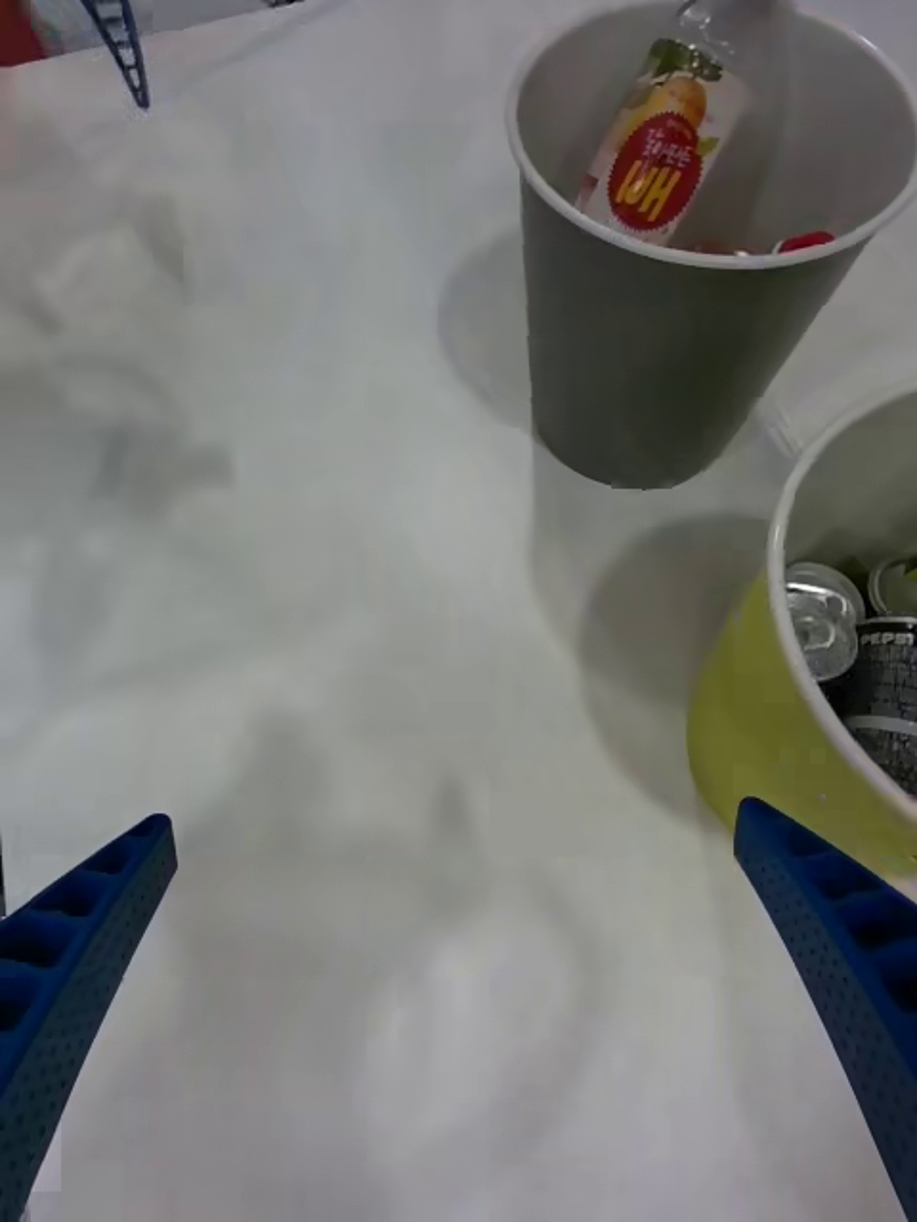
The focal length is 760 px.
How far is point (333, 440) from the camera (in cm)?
56.1
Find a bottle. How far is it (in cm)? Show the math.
Position in the image: (688, 96)
Edge pixels: (635, 82), (733, 133)
Size in the image = sqrt((733 - 635)^2 + (133 - 82)^2) = 110 px
Actual size ≈ 6.1 cm
Depth = focal length * actual size / size in the image = 760 * 6.1 / 110 = 42.1 cm
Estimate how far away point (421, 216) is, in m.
0.66
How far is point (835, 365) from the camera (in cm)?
58.5
